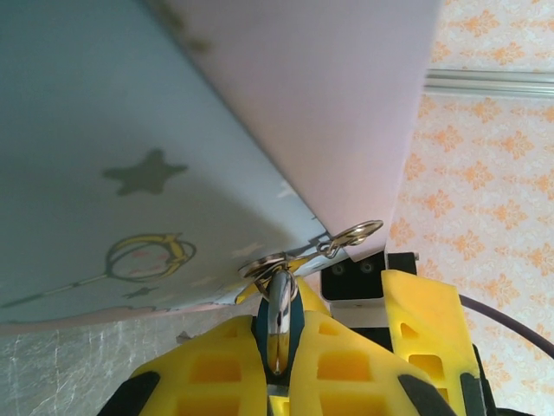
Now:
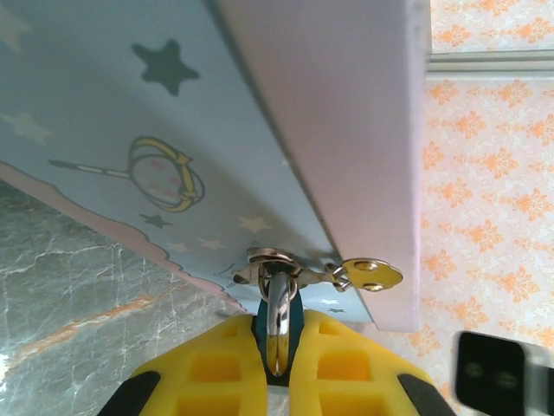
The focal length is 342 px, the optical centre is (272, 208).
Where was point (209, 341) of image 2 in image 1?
on the gripper
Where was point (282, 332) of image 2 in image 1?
moved
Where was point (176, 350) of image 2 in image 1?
on the gripper
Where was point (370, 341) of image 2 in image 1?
on the gripper
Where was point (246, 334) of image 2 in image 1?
on the gripper
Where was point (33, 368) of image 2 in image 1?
out of view
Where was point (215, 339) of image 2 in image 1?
on the gripper
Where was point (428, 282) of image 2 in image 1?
hidden
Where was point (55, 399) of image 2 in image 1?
out of view
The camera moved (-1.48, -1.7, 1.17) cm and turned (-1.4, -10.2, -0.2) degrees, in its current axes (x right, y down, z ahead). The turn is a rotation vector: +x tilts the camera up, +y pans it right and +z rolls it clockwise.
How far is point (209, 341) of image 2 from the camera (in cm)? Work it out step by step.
Same point in image 1: it moves with the camera, so can't triangulate
Depth ≈ 7.6 cm
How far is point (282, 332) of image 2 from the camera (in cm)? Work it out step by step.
Same point in image 1: it moved, so can't triangulate
Depth ≈ 7.0 cm
